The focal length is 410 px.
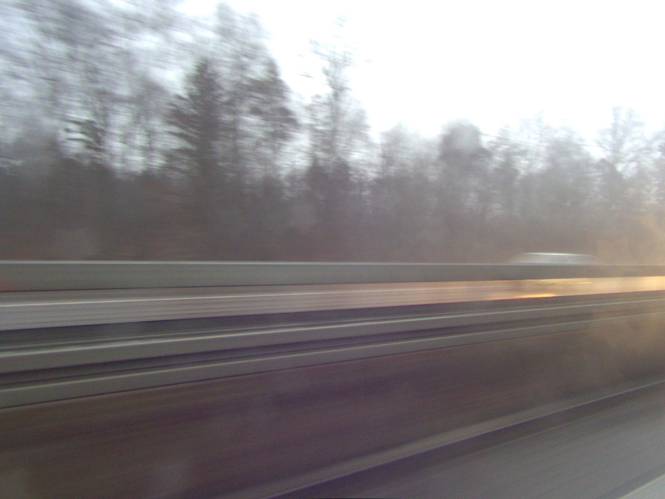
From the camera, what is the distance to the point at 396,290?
410 cm

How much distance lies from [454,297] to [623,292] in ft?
13.8

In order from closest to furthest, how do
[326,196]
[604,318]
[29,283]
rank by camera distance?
[29,283], [604,318], [326,196]

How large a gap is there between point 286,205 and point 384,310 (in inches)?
1138

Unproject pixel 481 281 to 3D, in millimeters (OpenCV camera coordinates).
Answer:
(1772, 368, 4787)

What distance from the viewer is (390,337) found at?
3.79 metres

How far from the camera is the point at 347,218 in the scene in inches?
1333

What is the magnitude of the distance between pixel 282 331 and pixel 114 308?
1222mm

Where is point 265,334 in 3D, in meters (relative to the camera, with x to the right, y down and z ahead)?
(-0.51, 0.63, 3.20)

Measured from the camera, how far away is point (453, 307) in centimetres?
509

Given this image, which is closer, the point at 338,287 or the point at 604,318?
the point at 338,287

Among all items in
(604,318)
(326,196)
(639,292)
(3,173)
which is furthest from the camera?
(326,196)

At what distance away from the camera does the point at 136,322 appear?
3.49 m

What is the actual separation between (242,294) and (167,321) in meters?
0.78

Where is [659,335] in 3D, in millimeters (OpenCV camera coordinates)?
(4365, 1103, 5239)

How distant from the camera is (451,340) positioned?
4.13 metres

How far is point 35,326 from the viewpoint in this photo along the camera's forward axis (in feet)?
10.3

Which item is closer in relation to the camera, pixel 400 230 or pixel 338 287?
pixel 338 287

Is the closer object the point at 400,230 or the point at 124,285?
the point at 124,285

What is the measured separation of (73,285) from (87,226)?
1.25 feet

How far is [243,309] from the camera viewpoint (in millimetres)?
3872

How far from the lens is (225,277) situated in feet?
10.6

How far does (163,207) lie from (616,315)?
31595 millimetres
